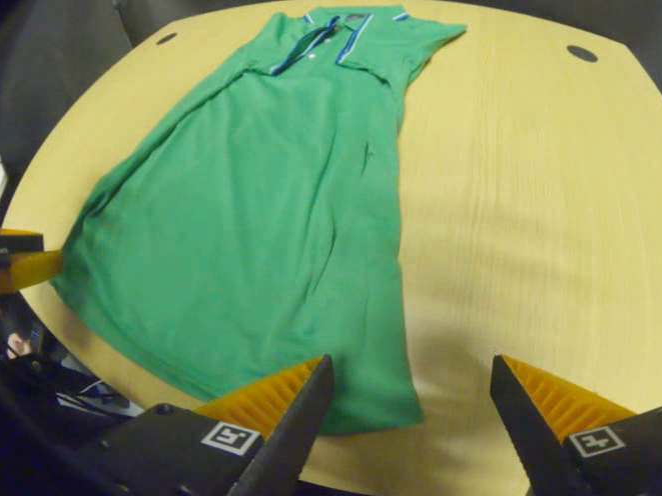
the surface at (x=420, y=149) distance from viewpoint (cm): 25.4
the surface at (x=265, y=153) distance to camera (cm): 27.3
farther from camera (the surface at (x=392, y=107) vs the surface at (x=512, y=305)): surface at (x=392, y=107)
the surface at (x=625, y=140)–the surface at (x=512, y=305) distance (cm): 26.1
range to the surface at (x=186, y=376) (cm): 20.0
